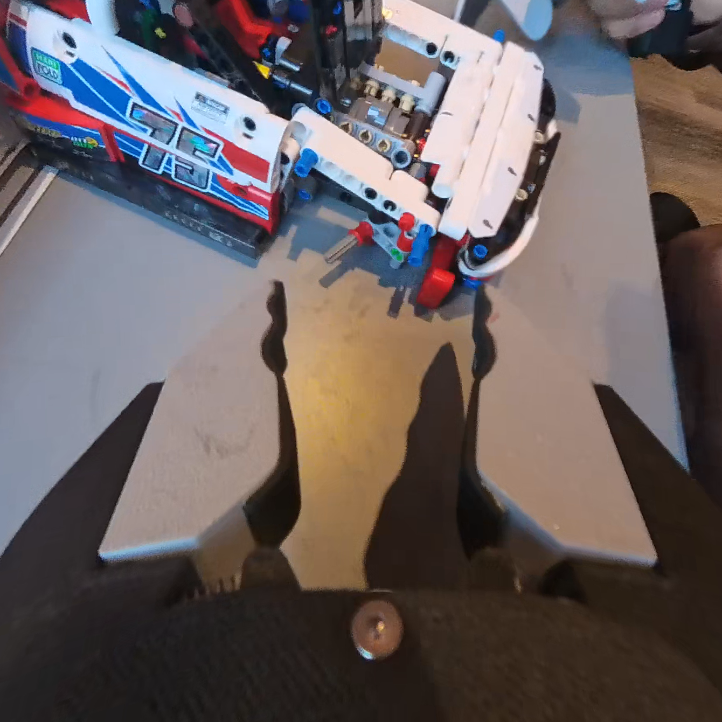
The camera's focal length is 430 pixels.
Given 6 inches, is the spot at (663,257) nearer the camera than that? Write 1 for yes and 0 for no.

0

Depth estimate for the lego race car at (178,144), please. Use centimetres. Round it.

15 centimetres.

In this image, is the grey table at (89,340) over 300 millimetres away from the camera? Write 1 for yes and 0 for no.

0

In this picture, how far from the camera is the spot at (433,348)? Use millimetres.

176 millimetres.

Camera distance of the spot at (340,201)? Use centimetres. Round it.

19 centimetres.

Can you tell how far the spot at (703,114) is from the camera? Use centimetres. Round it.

135 centimetres.

